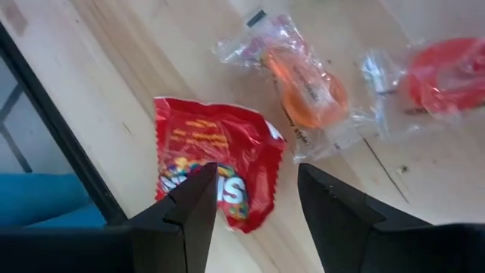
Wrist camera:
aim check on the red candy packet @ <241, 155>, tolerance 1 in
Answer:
Yes.
